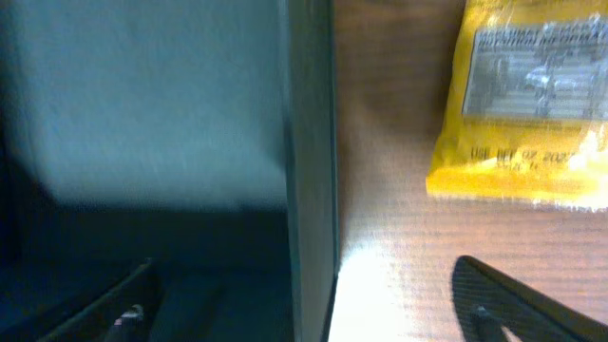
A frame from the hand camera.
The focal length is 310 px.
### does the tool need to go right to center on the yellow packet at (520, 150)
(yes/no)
yes

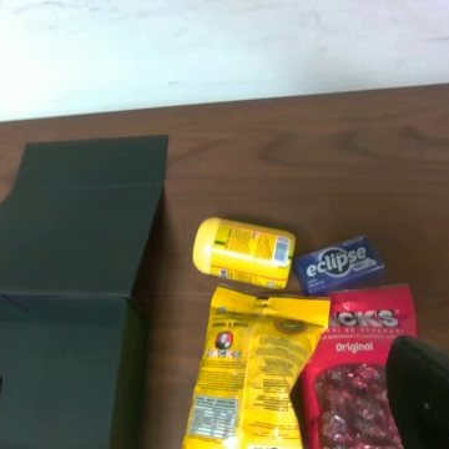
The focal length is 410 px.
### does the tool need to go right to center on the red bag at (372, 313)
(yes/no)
yes

